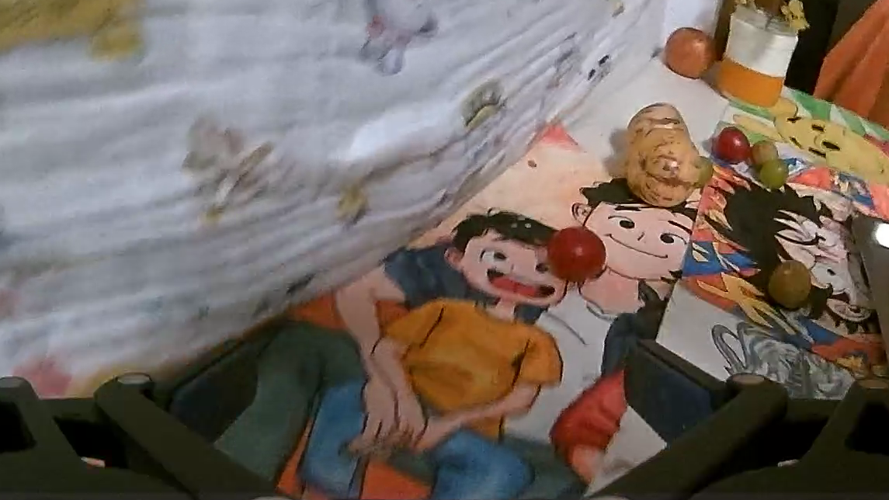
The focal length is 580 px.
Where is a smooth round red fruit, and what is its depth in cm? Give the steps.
Position in the image: (574, 250)
Edges: (576, 227), (576, 282)
Span in pixels = 282 - 227 = 55 px
True span ≈ 3.0 cm
Distance from the camera = focal length * true span / span in pixels = 580 * 3.0 / 55 = 31.6 cm
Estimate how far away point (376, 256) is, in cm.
26.6
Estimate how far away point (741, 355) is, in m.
0.256
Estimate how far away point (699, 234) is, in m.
0.357
